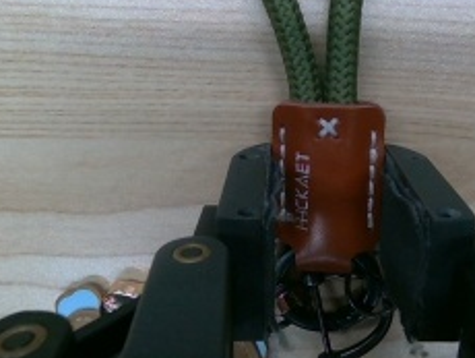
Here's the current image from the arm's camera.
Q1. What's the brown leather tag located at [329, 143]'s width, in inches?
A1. Around 0.7 inches, I'd say.

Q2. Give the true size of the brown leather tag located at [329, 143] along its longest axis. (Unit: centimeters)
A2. I'd put the brown leather tag located at [329, 143] at 3.2 centimeters.

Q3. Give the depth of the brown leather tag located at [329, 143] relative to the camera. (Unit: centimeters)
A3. It's 8.1 centimeters away.

